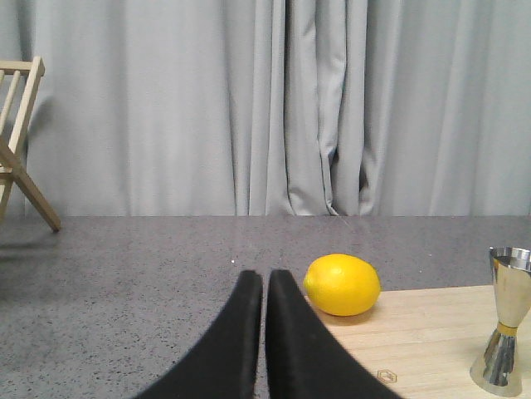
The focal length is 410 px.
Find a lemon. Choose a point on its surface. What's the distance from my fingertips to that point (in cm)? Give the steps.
Where the fingertips would meet: pixel (264, 299), depth ≈ 11.6 cm
Lemon: pixel (342, 285), depth ≈ 41.2 cm
Forward = object depth - fingertip depth = 41.2 - 11.6 = 29.6 cm
Right of the fingertips ≈ 7.7 cm
Down from the fingertips ≈ 7.0 cm
Total distance = √(forward² + right² + down²) = √(29.6² + 7.7² + 7.0²) = 31.4 cm
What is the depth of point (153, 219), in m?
0.751
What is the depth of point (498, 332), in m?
0.348
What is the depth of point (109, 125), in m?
0.719
